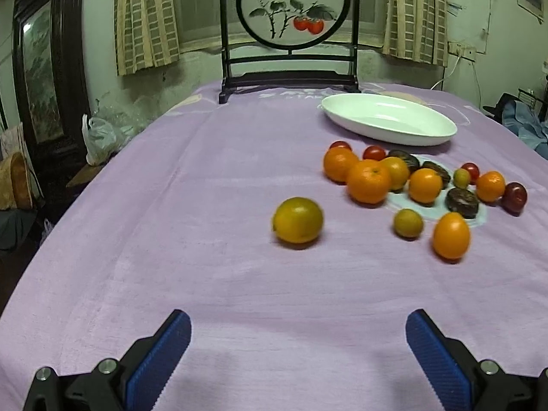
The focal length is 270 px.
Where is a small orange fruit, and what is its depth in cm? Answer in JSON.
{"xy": [369, 180], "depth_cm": 24.0}
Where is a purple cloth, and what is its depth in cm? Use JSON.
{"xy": [298, 394], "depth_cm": 12.2}
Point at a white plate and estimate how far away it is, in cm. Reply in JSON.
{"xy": [379, 116], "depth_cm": 47.5}
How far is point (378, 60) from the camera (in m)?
1.062
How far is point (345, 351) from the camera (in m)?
0.141
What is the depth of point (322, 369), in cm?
13.3
